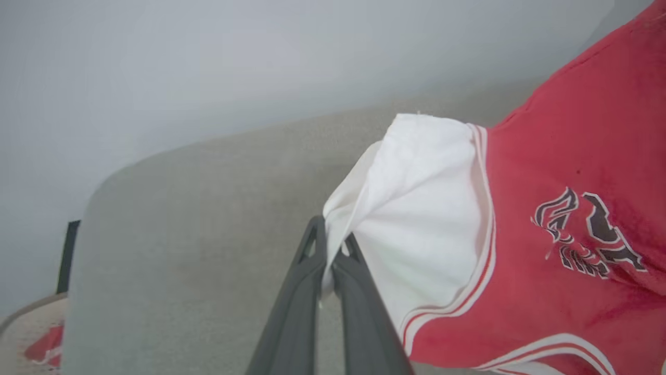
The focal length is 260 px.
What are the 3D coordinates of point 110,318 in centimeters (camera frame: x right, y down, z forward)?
(-21.0, 13.2, 23.3)

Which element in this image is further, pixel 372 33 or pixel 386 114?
pixel 372 33

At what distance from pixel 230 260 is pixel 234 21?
329 millimetres

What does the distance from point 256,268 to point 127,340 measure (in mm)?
132

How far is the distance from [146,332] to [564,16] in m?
0.784

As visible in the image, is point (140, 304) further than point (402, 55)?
No

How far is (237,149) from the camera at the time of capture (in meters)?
0.311

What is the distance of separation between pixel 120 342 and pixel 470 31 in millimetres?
647

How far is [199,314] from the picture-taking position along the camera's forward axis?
0.229 m

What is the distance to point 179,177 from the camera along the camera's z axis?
29.6 centimetres

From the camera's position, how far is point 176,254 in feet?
0.835

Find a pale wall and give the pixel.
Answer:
(208, 62)

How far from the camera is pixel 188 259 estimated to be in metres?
0.252

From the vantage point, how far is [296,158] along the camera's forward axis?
0.300 metres

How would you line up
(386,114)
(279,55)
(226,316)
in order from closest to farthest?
(226,316), (386,114), (279,55)

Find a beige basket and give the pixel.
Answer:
(25, 322)

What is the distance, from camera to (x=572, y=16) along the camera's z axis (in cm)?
45.4

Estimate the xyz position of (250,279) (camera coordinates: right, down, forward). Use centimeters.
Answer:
(-7.7, 9.4, 24.0)

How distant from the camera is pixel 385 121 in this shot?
32.4 centimetres
